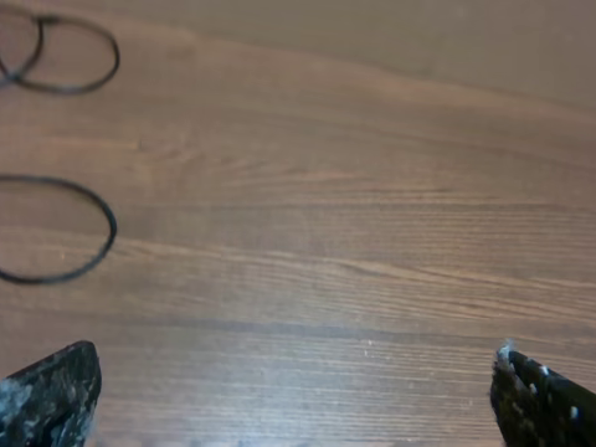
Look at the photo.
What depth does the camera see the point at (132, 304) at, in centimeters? That's 32.7 cm.
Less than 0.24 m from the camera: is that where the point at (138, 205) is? No.
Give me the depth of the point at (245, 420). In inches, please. About 11.6 in.
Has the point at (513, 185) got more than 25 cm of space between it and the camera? Yes.
